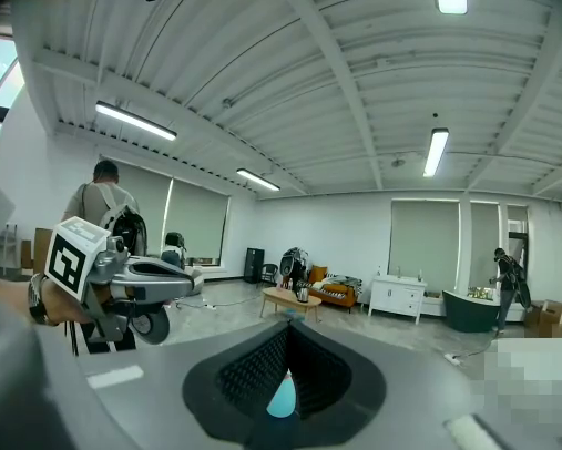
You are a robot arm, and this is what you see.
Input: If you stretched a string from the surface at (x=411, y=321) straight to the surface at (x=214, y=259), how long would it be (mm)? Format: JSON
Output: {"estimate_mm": 5275}
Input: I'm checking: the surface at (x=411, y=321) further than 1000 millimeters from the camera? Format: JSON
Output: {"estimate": true}
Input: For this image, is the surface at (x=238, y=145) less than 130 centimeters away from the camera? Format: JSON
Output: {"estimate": false}
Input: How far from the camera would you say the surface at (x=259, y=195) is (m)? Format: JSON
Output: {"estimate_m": 5.758}
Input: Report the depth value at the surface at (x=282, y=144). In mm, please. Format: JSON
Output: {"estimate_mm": 2772}
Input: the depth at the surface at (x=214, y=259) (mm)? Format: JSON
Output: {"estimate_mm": 4876}
